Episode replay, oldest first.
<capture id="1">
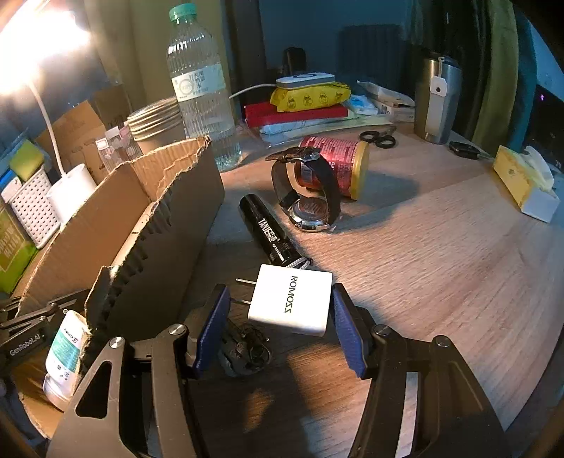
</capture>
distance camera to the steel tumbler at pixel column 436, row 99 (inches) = 8.7
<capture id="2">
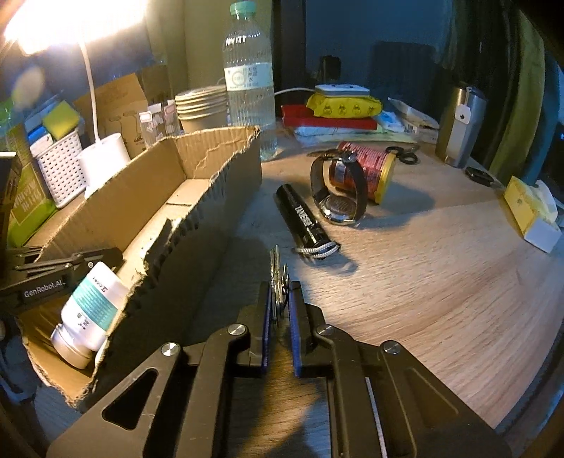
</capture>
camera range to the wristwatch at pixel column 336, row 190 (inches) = 9.6
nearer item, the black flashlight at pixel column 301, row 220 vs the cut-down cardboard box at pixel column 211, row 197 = cut-down cardboard box
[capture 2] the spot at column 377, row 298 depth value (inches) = 5.7
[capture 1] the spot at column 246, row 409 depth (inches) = 3.6
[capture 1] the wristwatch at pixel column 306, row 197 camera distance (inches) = 7.8
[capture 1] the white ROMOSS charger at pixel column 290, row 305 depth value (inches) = 4.2
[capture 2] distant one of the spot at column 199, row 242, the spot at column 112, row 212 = spot at column 112, row 212
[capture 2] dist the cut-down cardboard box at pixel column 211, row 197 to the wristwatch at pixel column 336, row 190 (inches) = 6.2
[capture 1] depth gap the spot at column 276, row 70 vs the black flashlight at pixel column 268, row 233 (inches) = 10.3
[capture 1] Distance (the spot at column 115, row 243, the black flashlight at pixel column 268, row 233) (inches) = 6.7
